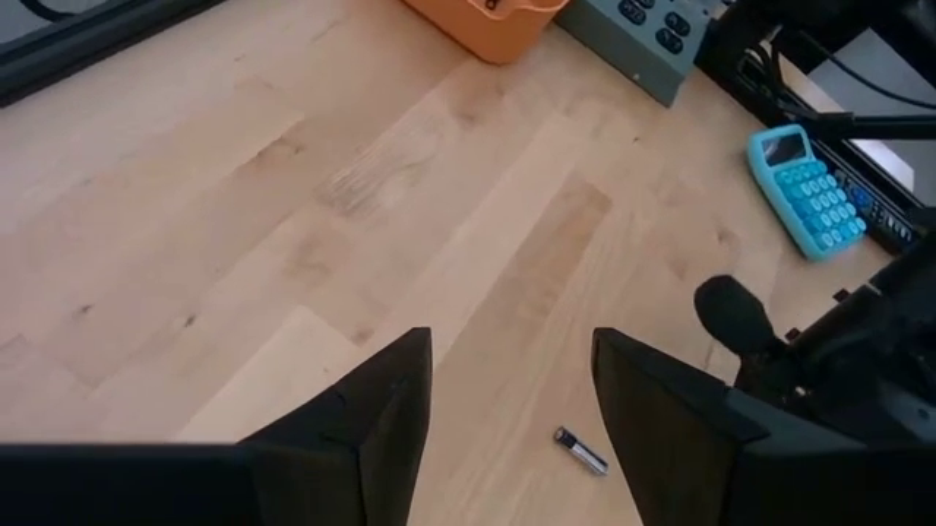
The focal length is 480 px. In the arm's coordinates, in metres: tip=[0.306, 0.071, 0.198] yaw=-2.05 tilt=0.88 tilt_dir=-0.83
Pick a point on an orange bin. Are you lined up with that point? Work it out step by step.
Orange bin: at (495, 27)
Where the gripper would land if lowered vertically: (358, 443)
Offset right in the image ≈ 0.069 m
Offset up in the image ≈ 0.328 m
Image right, in the arm's axes = (cos(yaw), sin(yaw)) = (cos(-2.05), sin(-2.05)) = (-0.461, -0.887)
Image up, in the arm's axes = (-sin(yaw), cos(yaw)) = (0.887, -0.461)
Move = offset right × image right + offset up × image up = 0.069 × (-0.461, -0.887) + 0.328 × (0.887, -0.461) = (0.259, -0.212) m
New position = tip + move = (0.306, 0.071) + (0.259, -0.212) = (0.565, -0.141) m
Length of the move = √(0.259² + (-0.212)²) = 0.335 m
Lined up (within 0.02 m)? 0.335 ≥ 0.02, so no
